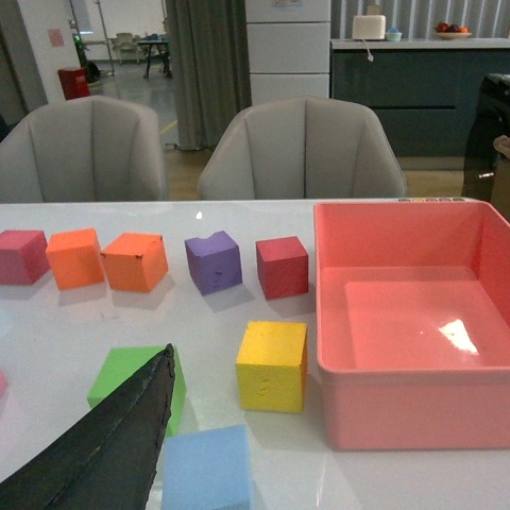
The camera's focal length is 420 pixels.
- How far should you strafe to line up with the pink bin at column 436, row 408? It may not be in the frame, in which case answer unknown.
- For the pink bin at column 436, row 408: 0.100 metres right.
